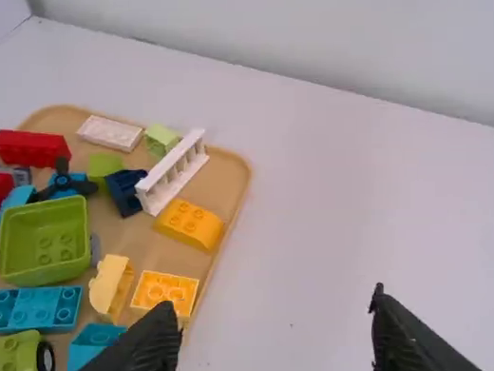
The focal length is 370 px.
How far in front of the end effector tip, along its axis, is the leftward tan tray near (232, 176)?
Ignoring sideways offset, the leftward tan tray near (232, 176) is ahead of the fingertips along the approach axis by 302 mm.

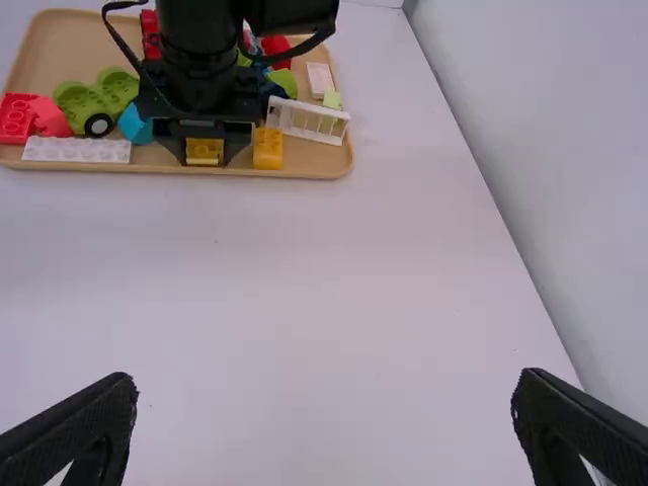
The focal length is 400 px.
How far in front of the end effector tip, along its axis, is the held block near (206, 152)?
Ignoring sideways offset, the held block near (206, 152) is ahead of the fingertips along the approach axis by 344 mm.

